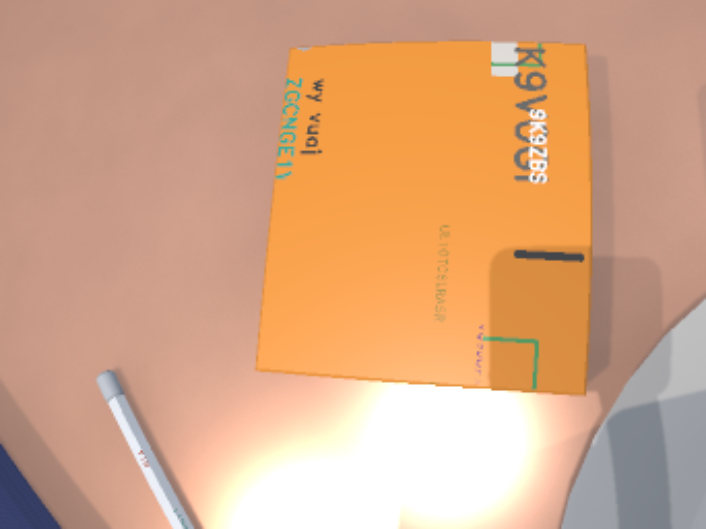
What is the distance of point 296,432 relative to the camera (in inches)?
7.62

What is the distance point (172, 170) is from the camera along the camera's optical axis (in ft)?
0.729

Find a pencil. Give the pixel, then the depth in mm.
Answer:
(170, 503), 192 mm

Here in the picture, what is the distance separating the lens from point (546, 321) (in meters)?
0.155

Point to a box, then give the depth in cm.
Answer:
(432, 215), 16.7 cm

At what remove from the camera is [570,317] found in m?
0.154

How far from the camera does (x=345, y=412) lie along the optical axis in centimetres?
19.1

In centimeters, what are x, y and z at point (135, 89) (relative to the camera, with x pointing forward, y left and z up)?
(23.4, 8.5, 7.0)

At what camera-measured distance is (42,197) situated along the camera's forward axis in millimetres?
236

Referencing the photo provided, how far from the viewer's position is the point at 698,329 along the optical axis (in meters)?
0.156

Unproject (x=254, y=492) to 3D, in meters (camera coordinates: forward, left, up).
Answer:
(0.193, 0.031, -0.073)

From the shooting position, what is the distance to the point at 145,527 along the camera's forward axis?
199 millimetres
